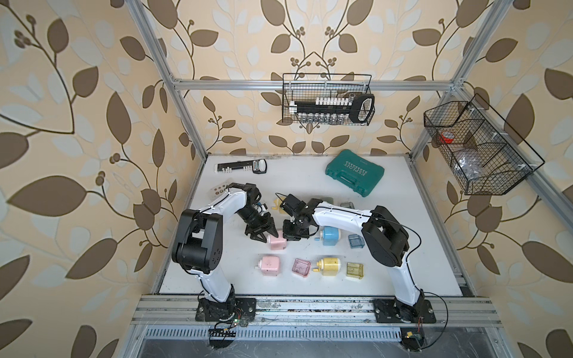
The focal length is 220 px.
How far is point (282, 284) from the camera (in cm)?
82.2
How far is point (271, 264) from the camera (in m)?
0.79
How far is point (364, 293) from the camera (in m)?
0.80
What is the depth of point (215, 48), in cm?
84.2
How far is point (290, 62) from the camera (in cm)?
87.6
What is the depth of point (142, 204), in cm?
78.4
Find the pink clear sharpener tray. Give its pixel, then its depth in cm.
(299, 266), 85.4 cm
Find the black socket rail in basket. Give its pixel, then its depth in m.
(359, 108), 0.855 m
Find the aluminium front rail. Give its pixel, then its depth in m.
(158, 312), 0.765 m
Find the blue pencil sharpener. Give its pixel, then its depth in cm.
(331, 235), 84.8 cm
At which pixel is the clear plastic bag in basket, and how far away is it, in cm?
(469, 164), 71.2 cm
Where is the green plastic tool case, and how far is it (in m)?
(362, 174), 1.072 m
